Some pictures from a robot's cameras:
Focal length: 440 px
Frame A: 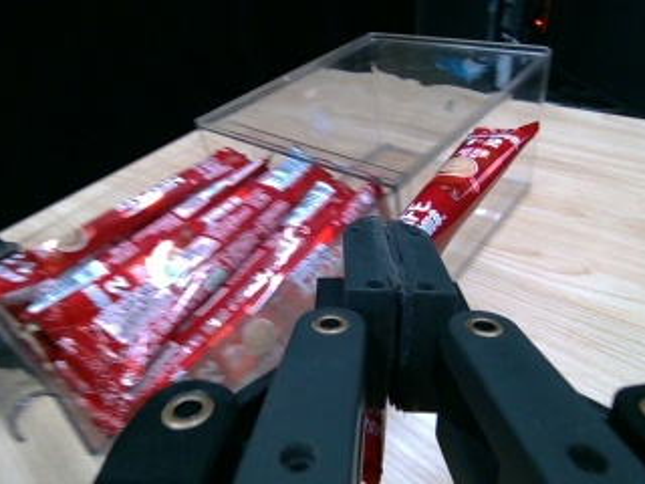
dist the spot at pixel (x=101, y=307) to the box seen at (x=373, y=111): 31.3 centimetres
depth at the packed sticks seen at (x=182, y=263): 18.3 centimetres
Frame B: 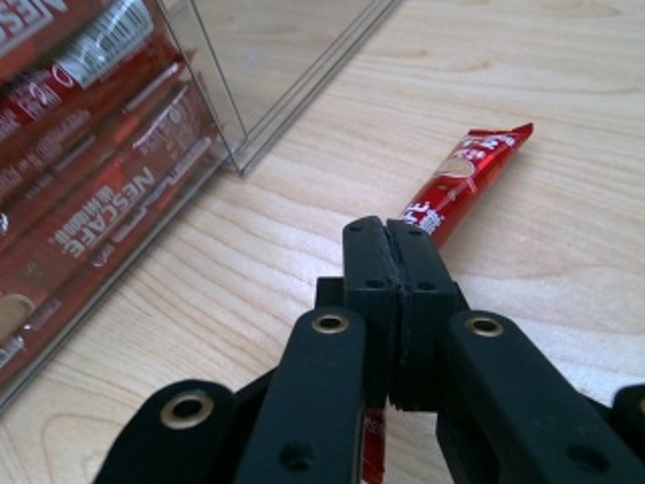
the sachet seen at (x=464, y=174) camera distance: 14.5 centimetres
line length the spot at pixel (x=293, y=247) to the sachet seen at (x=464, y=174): 6.7 centimetres
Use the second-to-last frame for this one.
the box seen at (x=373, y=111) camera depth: 41.3 centimetres
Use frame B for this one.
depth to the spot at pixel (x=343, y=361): 6.3 centimetres
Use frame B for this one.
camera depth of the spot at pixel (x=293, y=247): 16.7 centimetres
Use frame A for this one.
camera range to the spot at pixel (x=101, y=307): 17.2 centimetres
